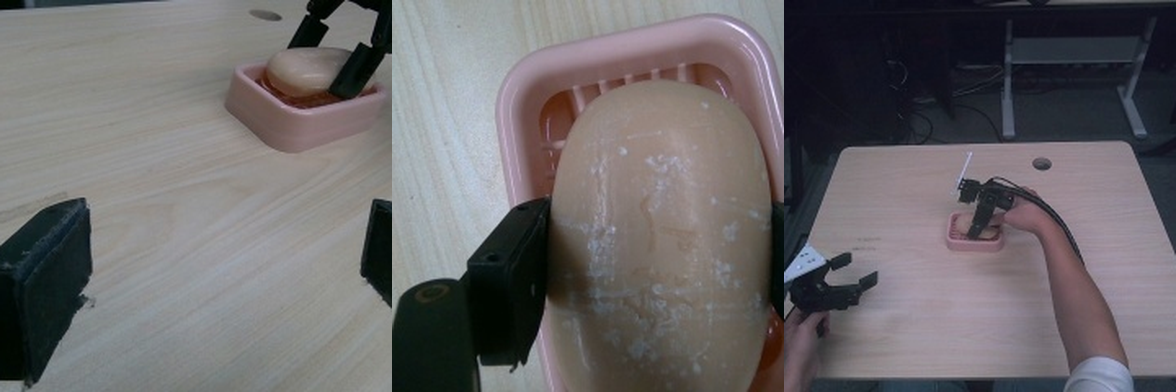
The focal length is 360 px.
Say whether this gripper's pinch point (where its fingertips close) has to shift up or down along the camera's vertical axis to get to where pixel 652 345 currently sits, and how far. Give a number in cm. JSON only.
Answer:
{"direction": "down", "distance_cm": 2.3}

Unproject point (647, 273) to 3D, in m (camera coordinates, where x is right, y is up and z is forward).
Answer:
(0.012, -0.015, 0.070)

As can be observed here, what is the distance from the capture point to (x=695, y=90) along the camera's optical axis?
80 millimetres

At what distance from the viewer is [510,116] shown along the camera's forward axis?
4.28 inches

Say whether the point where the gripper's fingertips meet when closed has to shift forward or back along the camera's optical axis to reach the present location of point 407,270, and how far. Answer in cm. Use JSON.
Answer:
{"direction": "forward", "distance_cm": 3.8}

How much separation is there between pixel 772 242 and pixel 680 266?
27 millimetres

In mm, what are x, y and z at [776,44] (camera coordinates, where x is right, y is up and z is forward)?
(71, 57, 128)

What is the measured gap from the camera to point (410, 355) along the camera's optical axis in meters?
0.052

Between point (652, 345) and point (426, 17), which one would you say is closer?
point (652, 345)

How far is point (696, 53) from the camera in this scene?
10.4 centimetres

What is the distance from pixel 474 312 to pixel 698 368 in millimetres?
44

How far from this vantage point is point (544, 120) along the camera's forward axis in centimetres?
11.2

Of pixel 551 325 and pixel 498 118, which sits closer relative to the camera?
pixel 551 325

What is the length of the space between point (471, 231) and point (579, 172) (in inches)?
3.24

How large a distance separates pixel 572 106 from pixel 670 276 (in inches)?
2.63

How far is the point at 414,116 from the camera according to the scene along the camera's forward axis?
15.0cm

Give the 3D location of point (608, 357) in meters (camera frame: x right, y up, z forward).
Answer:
(0.004, -0.033, 0.072)

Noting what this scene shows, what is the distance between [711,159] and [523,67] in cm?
6.5

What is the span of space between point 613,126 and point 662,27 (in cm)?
4.6

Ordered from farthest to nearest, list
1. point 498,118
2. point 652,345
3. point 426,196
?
point 426,196 → point 498,118 → point 652,345

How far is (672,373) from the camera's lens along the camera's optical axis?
0.067 m

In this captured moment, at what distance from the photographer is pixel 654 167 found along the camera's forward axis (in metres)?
0.073

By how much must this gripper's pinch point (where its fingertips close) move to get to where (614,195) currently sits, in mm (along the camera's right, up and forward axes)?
(-13, 7, -36)

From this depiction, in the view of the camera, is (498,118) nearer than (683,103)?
No

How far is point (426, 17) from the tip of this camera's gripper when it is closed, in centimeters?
12.2

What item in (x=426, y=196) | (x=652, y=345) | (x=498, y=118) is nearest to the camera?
(x=652, y=345)

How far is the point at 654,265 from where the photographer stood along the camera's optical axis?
7.0 centimetres
